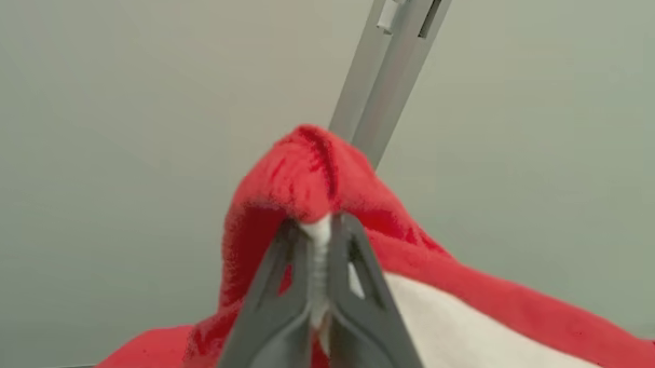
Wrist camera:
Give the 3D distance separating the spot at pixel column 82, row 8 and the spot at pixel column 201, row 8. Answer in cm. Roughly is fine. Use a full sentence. From the spot at pixel column 82, row 8 to the spot at pixel column 201, row 8 it is 8 cm.
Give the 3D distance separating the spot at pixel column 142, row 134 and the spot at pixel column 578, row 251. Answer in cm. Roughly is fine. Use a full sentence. From the spot at pixel column 142, row 134 to the spot at pixel column 578, row 251 it is 59 cm.
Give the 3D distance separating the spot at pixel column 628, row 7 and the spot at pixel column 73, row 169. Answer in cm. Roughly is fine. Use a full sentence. From the spot at pixel column 628, row 7 to the spot at pixel column 73, row 169 it is 53 cm.
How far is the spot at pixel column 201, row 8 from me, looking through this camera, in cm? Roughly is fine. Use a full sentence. Measured from the camera, the spot at pixel column 201, row 8 is 37 cm away.
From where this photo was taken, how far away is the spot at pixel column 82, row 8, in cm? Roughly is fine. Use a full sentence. Looking through the camera, the spot at pixel column 82, row 8 is about 34 cm away.
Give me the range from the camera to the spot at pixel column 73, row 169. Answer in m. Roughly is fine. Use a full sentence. The depth of the spot at pixel column 73, row 169 is 0.40 m.
